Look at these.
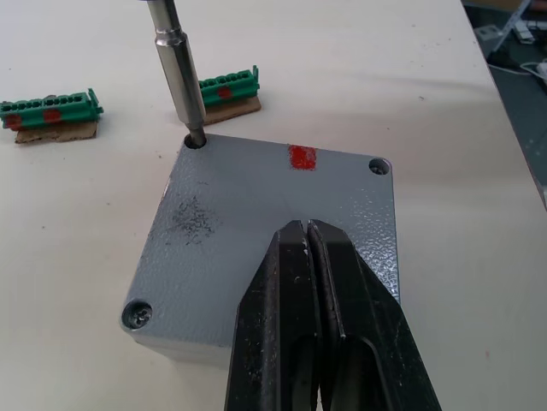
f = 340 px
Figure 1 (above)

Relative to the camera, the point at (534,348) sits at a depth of 146 mm.
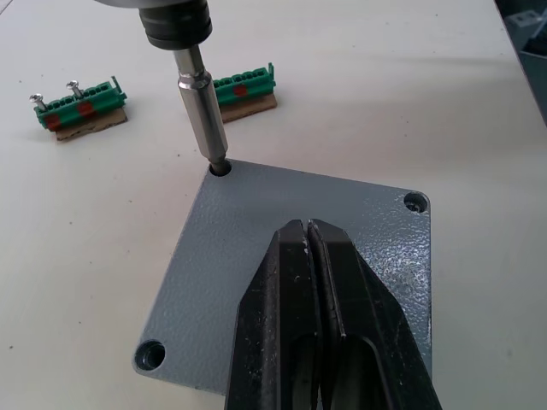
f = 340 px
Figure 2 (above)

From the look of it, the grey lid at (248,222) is 109 mm from the camera.
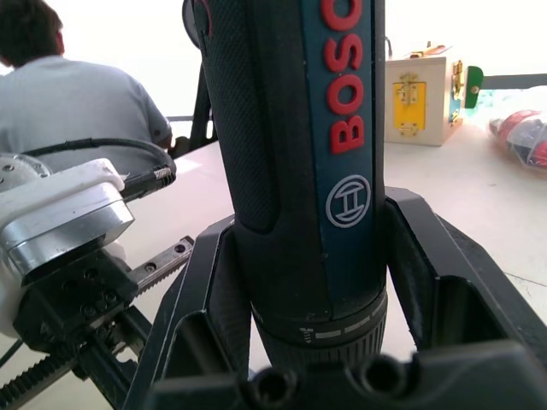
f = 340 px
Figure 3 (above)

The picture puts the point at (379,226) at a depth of 77 mm.
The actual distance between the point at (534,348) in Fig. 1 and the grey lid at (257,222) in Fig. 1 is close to 138 mm.
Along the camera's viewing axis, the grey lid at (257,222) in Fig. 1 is 105 mm out.
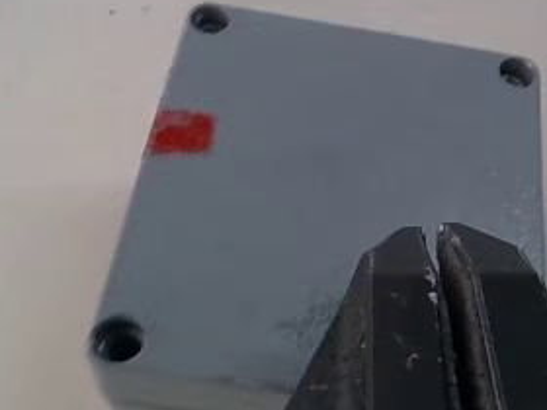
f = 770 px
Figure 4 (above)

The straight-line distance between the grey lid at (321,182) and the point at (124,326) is 40 mm.
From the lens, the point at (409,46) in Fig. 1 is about 255 mm away.
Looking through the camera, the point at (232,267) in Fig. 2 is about 101 mm away.
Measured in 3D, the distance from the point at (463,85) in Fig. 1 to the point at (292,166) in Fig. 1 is 189 mm.
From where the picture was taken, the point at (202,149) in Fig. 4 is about 136 mm away.
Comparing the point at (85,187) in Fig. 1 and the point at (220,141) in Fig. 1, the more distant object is the point at (85,187) in Fig. 1.
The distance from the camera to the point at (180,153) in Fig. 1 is 117 mm.
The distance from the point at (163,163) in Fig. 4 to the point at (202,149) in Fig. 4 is 7 mm.
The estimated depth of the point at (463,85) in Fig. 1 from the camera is 237 mm.
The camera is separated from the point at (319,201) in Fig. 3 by 66 mm.
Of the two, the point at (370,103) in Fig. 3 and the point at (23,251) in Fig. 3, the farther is the point at (23,251) in Fig. 3.
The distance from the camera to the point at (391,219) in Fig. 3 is 76 mm.
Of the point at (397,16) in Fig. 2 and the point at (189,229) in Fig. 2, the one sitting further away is the point at (397,16) in Fig. 2.
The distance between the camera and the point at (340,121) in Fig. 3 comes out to 63 mm.
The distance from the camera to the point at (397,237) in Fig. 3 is 73 mm.
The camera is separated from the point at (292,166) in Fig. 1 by 117 mm.
